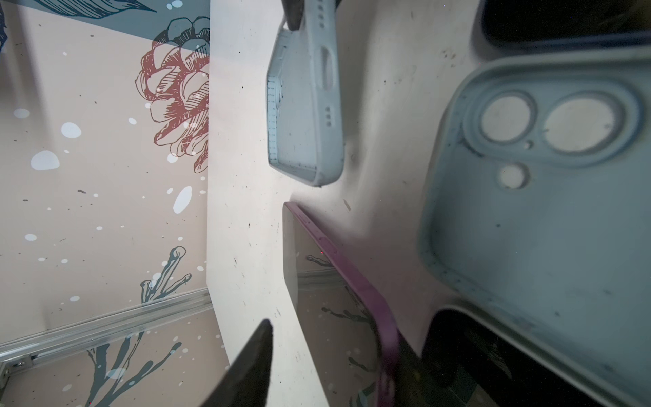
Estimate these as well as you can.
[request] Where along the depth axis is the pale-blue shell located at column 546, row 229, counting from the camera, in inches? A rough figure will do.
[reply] 3 in
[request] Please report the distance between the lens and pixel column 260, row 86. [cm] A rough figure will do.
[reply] 24 cm
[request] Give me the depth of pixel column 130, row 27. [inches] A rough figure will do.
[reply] 14 in
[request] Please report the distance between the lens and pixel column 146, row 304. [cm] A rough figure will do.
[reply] 55 cm
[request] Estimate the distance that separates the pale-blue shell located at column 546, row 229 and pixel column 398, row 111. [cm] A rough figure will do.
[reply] 7 cm
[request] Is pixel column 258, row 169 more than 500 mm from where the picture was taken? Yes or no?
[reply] no
